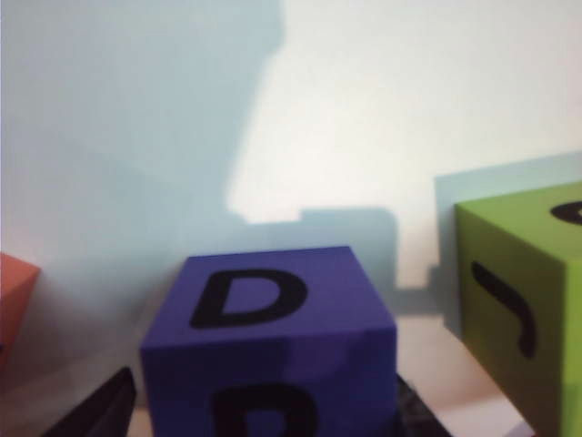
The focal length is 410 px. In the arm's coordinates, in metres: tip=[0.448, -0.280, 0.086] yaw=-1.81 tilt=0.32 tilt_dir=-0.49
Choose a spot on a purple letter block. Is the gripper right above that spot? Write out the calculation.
Purple letter block: at (265, 319)
Spot straight below the gripper: (258, 385)
Error right in the picture ≈ 0.002 m
Error up in the picture ≈ 0.018 m
Picture right, in the arm's axes = (cos(yaw), sin(yaw)) = (cos(-1.81), sin(-1.81)) = (-0.237, -0.972)
Picture up, in the arm's axes = (-sin(yaw), cos(yaw)) = (0.972, -0.237)
Move = error right × picture right + error up × picture up = 0.002 × (-0.237, -0.972) + 0.018 × (0.972, -0.237) = (0.017, -0.006) m
New position = tip + move = (0.448, -0.280) + (0.017, -0.006) = (0.465, -0.286) m
Distance to move = √(0.017² + (-0.006)²) = 0.018 m
Lined up (within 0.02 m)? 0.018 < 0.02, so yes
